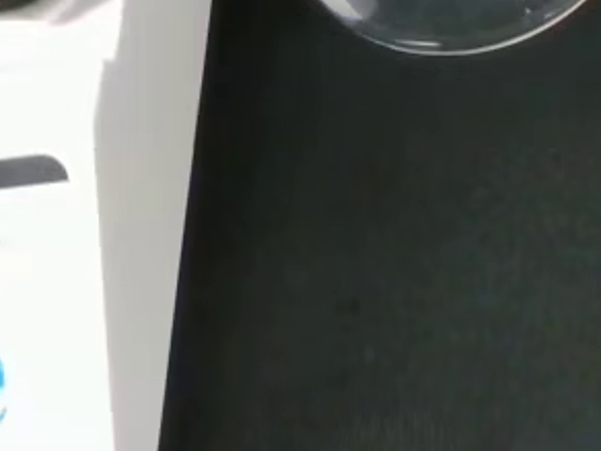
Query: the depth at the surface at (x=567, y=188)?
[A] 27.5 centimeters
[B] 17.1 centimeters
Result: [A] 27.5 centimeters
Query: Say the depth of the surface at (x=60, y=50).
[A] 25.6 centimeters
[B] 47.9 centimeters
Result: [A] 25.6 centimeters
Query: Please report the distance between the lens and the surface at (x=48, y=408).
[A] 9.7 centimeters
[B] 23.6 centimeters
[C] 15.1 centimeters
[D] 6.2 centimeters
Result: [B] 23.6 centimeters
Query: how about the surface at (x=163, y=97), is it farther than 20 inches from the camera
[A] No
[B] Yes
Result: [A] No
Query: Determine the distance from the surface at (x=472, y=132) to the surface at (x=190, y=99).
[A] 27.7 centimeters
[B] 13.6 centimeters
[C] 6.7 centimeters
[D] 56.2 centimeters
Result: [C] 6.7 centimeters
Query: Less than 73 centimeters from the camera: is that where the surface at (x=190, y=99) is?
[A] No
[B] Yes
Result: [B] Yes
